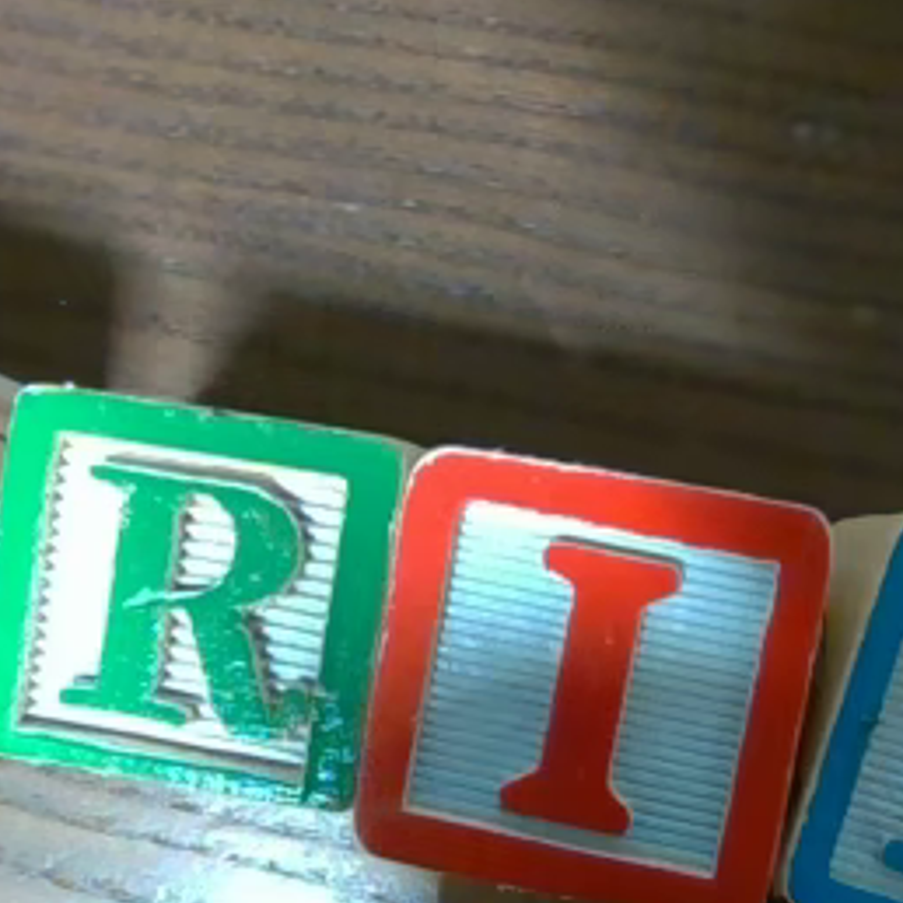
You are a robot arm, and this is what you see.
Between the cube at [194, 519] and the block at [607, 593], the distance is 30 millimeters.
The block at [607, 593] is approximately 29 millimeters in width.
The z-distance from the camera to the cube at [194, 519] is 81 millimeters.
